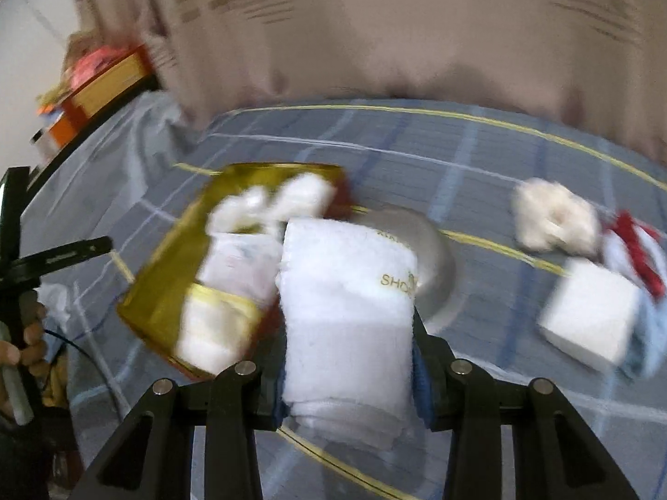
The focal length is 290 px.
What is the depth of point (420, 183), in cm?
31.5
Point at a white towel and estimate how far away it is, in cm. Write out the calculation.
Location: (346, 280)
Endpoints: (286, 330), (411, 336)
Apparent size = sqrt((411 - 286)**2 + (336 - 330)**2) = 125 px
Actual size ~ 4.3 cm
Distance from the camera = focal length * actual size / apparent size = 290 * 4.3 / 125 = 10.0 cm
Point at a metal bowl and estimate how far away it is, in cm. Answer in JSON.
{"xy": [439, 296], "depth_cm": 20.4}
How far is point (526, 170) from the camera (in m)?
0.30
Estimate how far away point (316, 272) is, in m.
0.10
